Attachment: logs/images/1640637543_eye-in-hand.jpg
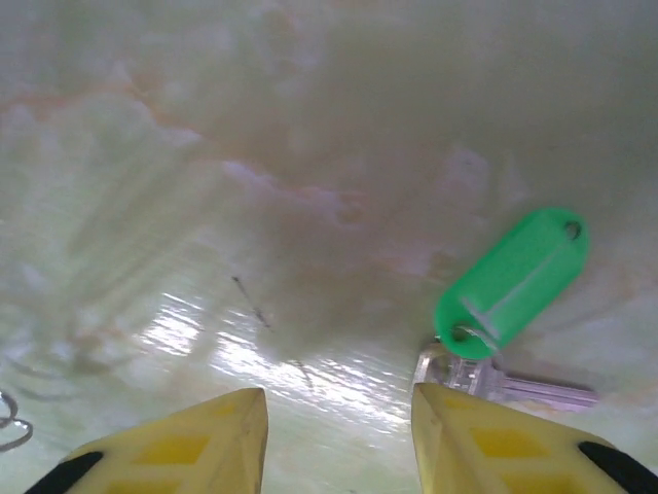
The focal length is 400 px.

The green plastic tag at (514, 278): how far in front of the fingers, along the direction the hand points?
0.9 inches.

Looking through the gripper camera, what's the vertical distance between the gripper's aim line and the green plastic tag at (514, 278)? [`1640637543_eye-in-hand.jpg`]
Up 0.8 inches.

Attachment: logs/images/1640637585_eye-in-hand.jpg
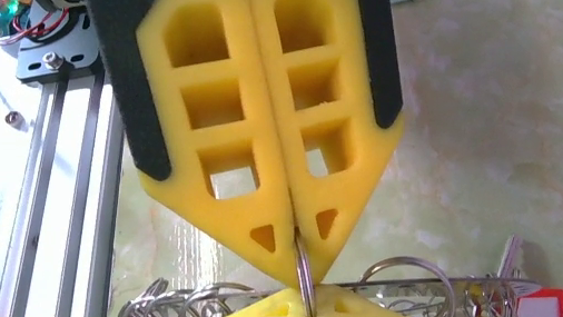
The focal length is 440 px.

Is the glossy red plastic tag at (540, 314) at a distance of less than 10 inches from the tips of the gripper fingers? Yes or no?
Yes.

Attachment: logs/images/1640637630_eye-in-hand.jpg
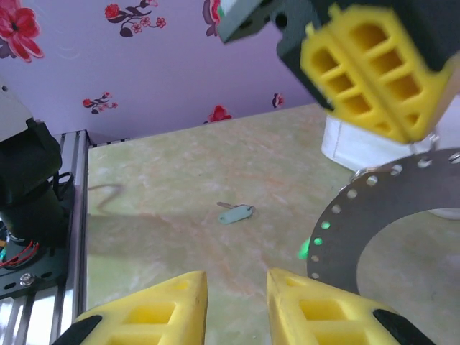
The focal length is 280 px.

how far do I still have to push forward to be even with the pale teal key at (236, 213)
10.4 inches.

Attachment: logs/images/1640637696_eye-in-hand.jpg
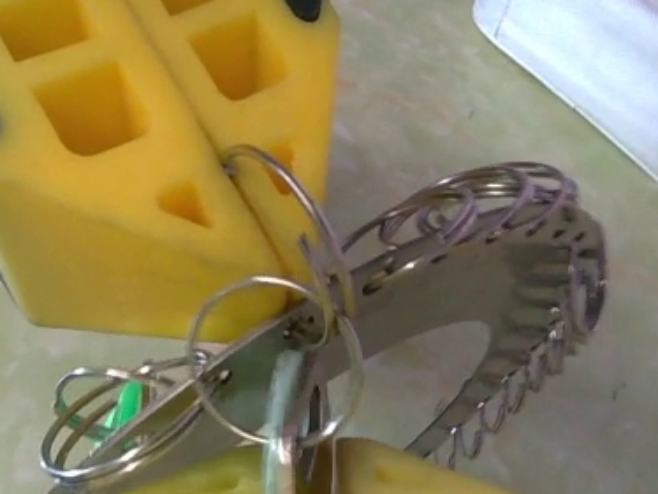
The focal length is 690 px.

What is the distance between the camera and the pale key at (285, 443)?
2.9 inches.

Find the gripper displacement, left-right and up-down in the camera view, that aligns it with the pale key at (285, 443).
Left 0.1 inches and up 0.7 inches.

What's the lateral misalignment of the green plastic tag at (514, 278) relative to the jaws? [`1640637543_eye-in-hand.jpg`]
Right 1.8 inches.

